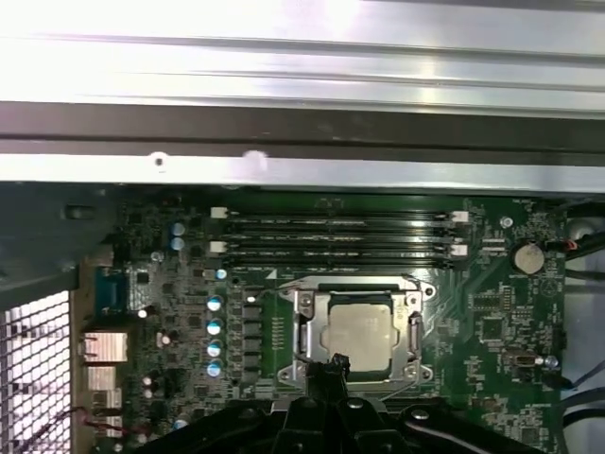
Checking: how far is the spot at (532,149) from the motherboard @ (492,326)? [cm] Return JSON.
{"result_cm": 19.4}
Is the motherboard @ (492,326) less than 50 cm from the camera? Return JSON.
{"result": true}
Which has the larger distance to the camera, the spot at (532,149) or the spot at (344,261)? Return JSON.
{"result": "spot at (344,261)"}
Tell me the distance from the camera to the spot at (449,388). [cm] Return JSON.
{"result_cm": 25.2}
